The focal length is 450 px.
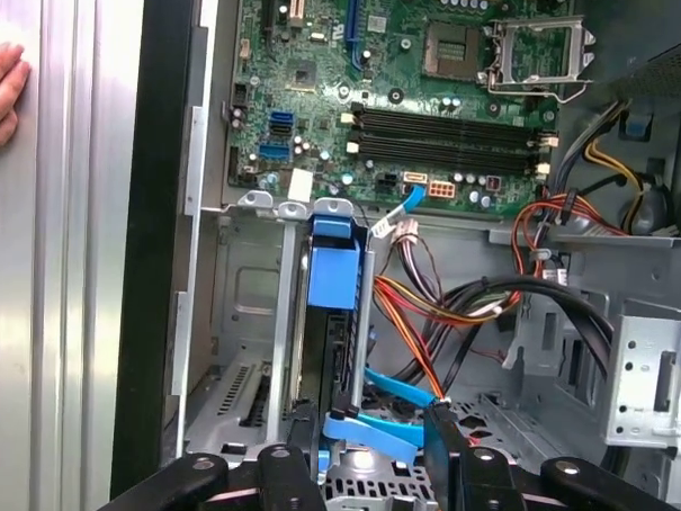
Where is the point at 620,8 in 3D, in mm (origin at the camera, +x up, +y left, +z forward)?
(165, -187, 295)

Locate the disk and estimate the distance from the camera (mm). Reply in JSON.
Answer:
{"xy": [337, 268], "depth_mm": 203}

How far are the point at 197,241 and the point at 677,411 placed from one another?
237 mm

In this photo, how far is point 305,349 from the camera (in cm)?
20.9

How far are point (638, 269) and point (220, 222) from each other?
0.29 metres

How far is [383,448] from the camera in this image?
0.17 m

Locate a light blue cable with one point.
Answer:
(379, 433)

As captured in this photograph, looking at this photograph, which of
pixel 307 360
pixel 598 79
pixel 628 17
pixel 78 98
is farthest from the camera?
pixel 78 98

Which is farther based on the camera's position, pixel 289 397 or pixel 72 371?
pixel 72 371

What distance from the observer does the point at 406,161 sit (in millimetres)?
342

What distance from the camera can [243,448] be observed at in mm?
220

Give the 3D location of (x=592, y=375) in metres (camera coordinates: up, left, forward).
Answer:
(-0.090, -0.190, 0.334)

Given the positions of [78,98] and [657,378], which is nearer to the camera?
[657,378]

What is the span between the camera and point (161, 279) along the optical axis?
0.596 feet

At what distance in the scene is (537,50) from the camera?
34.6cm

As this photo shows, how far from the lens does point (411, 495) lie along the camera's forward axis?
0.20 m

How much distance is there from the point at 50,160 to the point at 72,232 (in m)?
0.06

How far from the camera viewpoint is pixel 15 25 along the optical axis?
1.116 ft

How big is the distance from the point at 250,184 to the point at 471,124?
0.576 feet
